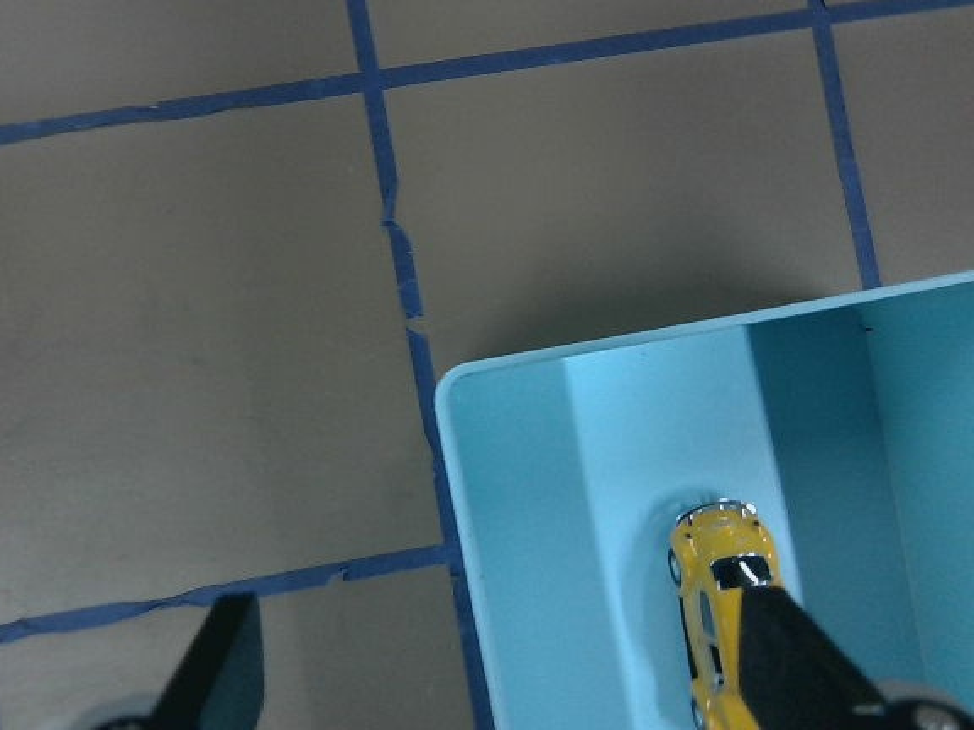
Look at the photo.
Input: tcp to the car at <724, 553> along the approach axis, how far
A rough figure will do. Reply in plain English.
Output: The fingertips would draw even with the car at <724, 553> after a forward move of 8 inches.
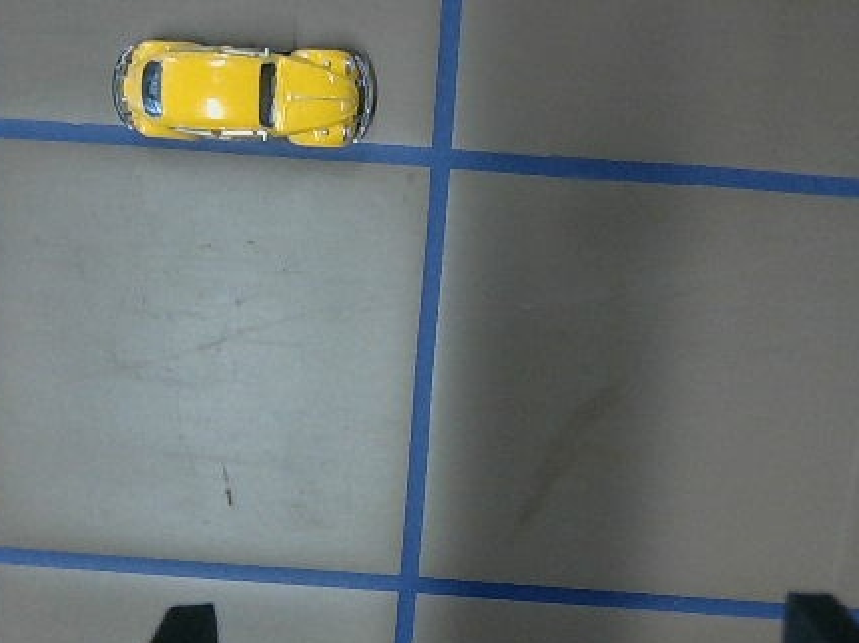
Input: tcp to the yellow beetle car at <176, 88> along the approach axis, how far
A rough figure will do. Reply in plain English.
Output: The fingertips would draw even with the yellow beetle car at <176, 88> after a forward move of 11 inches.
